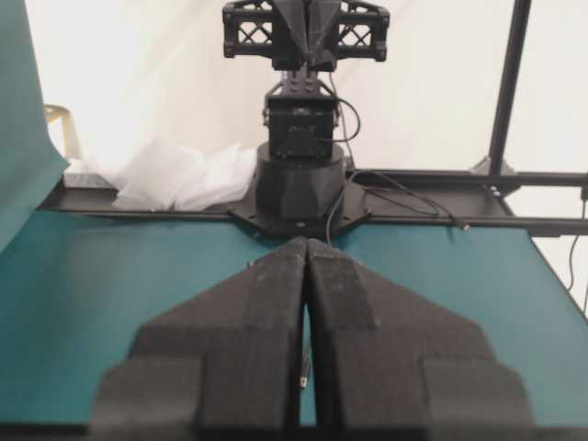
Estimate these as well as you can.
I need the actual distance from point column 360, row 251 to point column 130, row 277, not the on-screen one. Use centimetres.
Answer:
The distance is about 25.2 cm.
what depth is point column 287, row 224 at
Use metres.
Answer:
It's about 0.685 m away.
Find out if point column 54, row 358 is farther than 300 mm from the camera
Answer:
Yep
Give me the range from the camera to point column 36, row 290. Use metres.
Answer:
Looks like 0.593 m.
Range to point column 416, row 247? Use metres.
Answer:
0.664 m, roughly.
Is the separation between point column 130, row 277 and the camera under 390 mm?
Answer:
Nope
